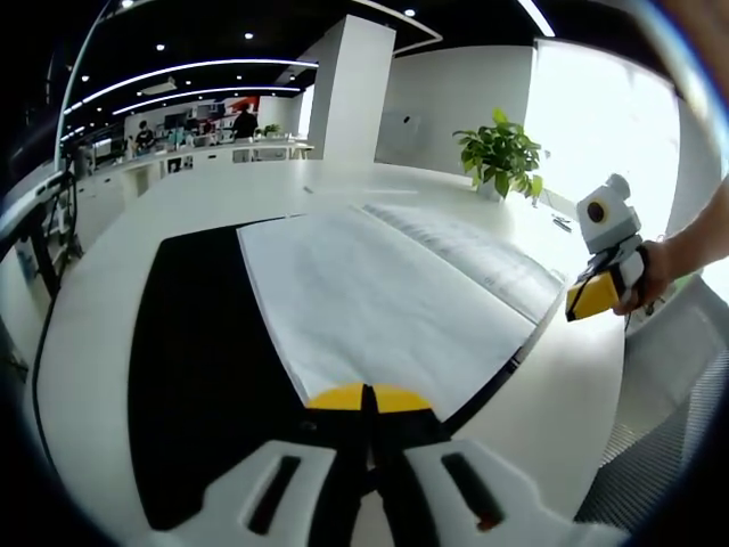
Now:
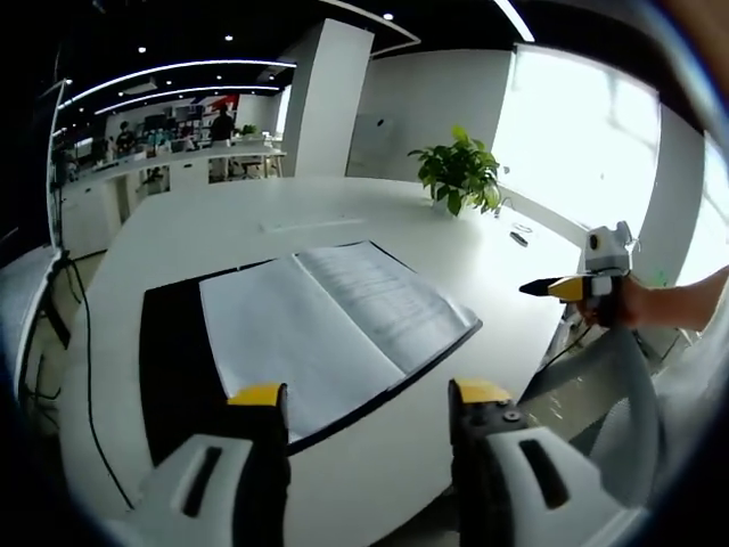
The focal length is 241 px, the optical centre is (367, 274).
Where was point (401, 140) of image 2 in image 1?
[428, 137]
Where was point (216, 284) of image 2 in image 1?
[261, 229]
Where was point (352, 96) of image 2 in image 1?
[378, 92]
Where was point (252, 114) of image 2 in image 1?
[273, 116]
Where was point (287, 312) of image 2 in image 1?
[367, 257]
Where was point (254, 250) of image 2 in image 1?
[305, 204]
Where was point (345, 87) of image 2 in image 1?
[370, 83]
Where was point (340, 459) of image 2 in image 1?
[495, 453]
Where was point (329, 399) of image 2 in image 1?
[462, 361]
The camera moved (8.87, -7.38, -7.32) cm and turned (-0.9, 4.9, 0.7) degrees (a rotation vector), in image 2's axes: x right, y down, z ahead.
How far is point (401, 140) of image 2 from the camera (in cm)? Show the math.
In image 1: (428, 137)
Lens distortion: too large to triangulate
Depth by eye ≈ 296.1 cm
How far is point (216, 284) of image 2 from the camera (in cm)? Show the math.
In image 1: (261, 229)
Lens distortion: too large to triangulate
Depth by eye ≈ 33.6 cm
